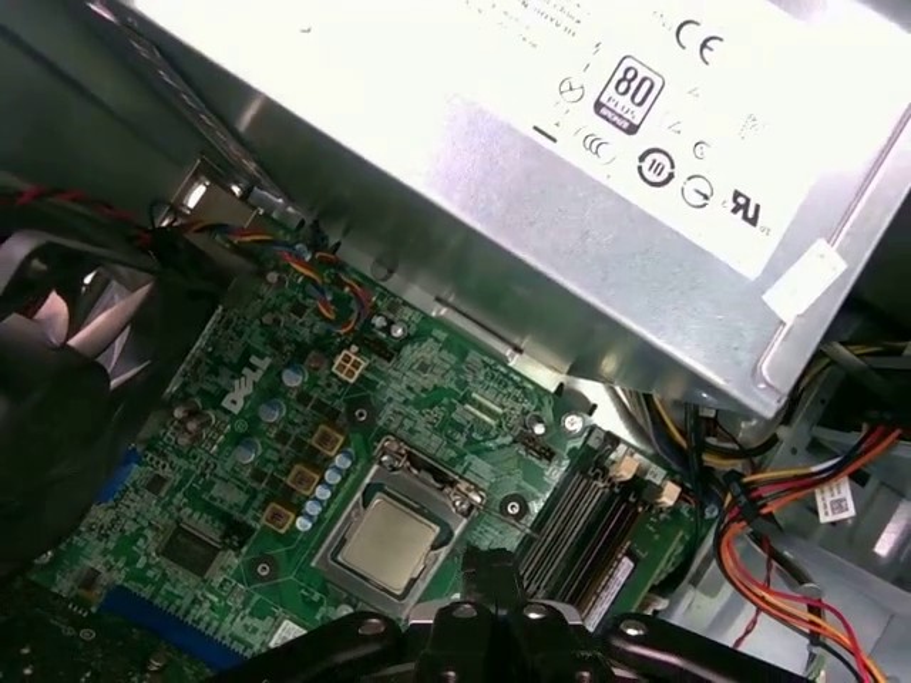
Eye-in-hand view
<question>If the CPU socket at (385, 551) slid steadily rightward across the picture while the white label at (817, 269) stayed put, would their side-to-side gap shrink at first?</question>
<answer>yes</answer>
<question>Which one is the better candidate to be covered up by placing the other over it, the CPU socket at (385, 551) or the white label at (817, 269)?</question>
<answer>the white label</answer>
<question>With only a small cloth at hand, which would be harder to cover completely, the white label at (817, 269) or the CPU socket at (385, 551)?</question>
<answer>the CPU socket</answer>
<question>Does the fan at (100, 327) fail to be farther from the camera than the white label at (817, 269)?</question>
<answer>no</answer>
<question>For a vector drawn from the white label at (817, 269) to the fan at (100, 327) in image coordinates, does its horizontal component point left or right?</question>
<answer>left</answer>
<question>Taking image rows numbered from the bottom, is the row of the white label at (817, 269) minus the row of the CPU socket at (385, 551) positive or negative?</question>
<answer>positive</answer>
